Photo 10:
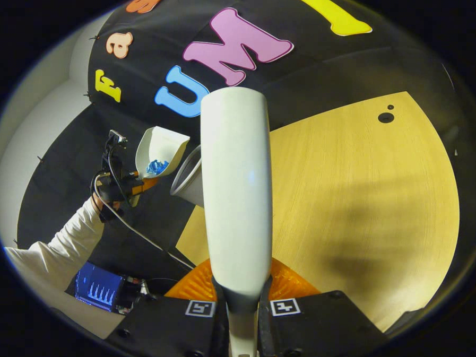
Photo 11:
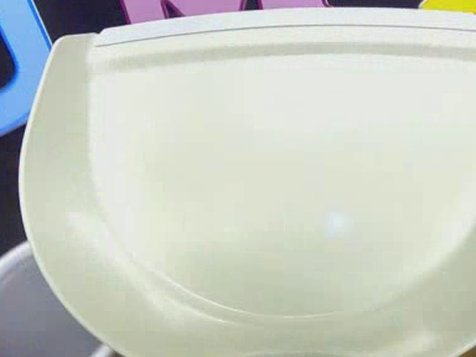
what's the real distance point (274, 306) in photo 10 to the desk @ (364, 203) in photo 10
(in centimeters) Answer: around 33.9 cm
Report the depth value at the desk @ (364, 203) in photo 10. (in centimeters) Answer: around 28.2 cm
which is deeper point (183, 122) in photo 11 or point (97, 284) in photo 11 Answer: point (183, 122) in photo 11
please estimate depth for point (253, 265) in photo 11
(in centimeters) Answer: around 14.1 cm
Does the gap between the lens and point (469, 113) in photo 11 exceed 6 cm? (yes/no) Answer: yes
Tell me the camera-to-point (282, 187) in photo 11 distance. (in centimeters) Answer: around 14.4 cm
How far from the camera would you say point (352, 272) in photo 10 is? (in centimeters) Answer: around 21.4 cm
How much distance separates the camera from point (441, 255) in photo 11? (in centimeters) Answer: around 12.8 cm
